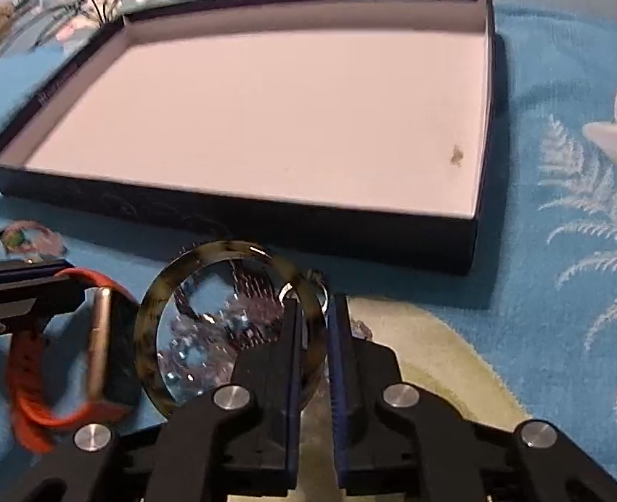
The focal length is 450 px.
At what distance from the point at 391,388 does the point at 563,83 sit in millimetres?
197

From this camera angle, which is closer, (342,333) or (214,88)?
(342,333)

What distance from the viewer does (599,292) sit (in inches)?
5.29

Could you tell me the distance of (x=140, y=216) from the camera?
198mm

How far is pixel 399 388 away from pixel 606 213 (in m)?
0.128

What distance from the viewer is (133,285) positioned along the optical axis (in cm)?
18.6

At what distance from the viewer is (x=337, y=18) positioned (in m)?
0.269

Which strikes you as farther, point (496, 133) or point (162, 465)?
point (496, 133)

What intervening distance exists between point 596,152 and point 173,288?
18.4cm

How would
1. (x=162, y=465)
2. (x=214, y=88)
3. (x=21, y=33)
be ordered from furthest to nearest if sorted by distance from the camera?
(x=21, y=33) → (x=214, y=88) → (x=162, y=465)

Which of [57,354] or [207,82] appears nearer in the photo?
[57,354]

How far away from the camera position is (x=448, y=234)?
13.7 cm

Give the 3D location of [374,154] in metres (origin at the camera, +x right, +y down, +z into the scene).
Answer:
(0.030, -0.044, 0.198)

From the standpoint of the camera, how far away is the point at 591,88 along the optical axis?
0.622 feet

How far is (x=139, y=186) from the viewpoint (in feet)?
0.575

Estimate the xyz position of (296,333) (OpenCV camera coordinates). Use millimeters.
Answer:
(-3, 19, 105)

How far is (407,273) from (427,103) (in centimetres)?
10.0

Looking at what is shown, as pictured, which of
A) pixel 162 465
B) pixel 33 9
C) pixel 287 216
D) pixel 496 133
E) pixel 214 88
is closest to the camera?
pixel 162 465

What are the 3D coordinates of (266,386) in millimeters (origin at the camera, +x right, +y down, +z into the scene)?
(-8, 27, 87)

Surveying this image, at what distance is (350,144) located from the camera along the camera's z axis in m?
0.205

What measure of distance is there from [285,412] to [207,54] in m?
0.280

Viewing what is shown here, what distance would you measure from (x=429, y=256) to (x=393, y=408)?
79 millimetres

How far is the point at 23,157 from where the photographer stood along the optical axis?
268 mm
